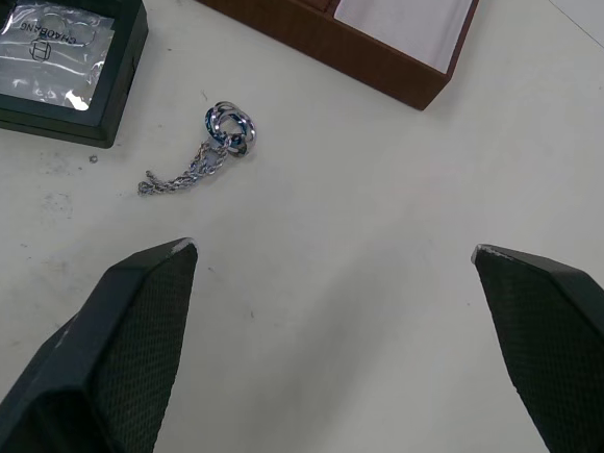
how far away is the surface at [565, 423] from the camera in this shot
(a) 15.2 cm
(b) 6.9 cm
(b) 6.9 cm
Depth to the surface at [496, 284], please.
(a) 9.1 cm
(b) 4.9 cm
(a) 9.1 cm
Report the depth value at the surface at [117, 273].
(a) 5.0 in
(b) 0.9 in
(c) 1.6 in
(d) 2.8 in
(d) 2.8 in
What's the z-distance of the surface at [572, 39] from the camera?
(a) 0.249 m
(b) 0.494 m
(a) 0.249 m
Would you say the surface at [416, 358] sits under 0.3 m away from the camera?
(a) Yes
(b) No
(a) Yes
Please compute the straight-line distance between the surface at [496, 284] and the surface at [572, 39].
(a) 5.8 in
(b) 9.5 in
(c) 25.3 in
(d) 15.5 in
(b) 9.5 in
